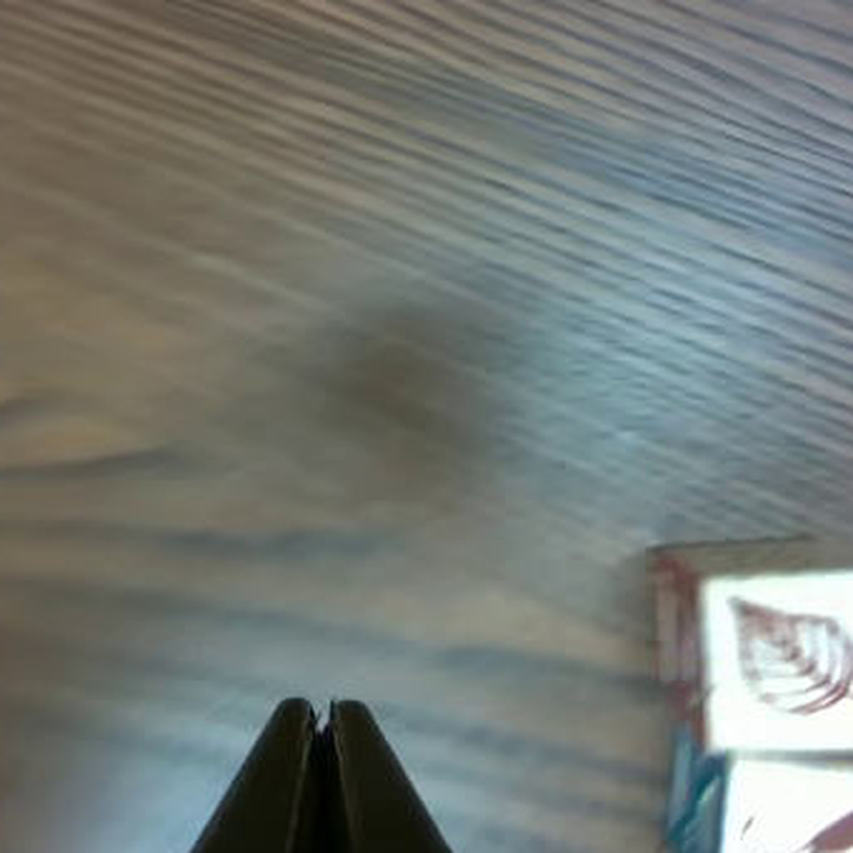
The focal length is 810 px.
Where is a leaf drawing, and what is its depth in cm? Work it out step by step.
Pixel: (794, 649)
Endpoints: (795, 714), (816, 617)
Size in the image = √((816 − 795)² + (714 − 617)²) = 99 px
Real size ≈ 1.6 cm
Distance from the camera = focal length × real size ÷ size in the image = 810 × 1.6 ÷ 99 = 13.1 cm
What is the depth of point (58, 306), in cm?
17.6
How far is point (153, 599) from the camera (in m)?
0.176
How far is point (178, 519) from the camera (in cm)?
17.4
